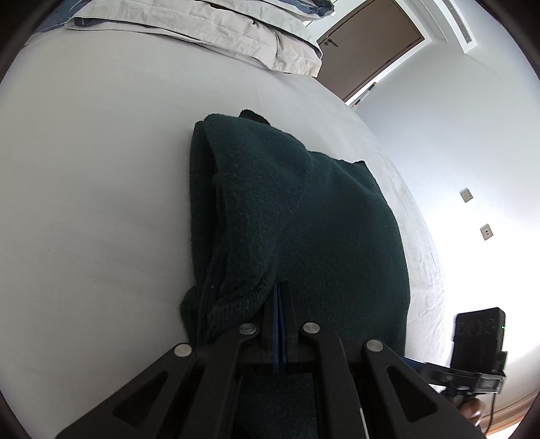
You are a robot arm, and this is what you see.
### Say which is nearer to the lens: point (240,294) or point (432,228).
point (240,294)

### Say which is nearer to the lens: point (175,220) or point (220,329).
point (220,329)

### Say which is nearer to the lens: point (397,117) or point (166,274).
point (166,274)

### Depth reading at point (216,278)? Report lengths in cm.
10.3 cm

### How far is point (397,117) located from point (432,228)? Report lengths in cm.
124.9 cm

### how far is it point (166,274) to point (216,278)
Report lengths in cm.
2.8 cm

